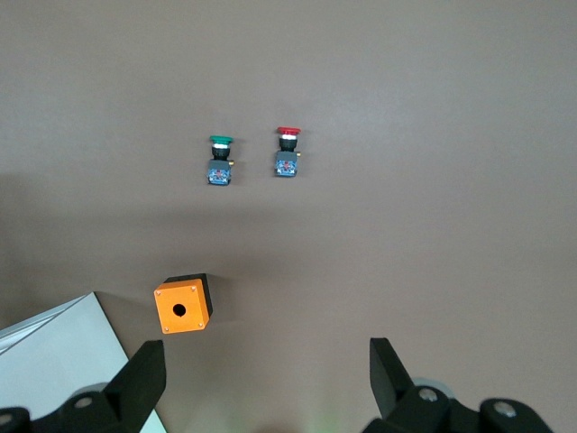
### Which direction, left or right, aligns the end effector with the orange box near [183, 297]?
Left

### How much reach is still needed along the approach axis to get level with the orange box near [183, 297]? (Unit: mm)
396 mm

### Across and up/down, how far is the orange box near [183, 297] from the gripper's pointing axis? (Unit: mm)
Left by 160 mm and down by 116 mm

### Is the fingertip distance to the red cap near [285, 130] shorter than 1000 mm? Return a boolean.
True

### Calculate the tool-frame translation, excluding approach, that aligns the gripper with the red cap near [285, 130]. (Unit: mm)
Right by 6 mm and up by 153 mm

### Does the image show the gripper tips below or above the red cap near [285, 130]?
Below

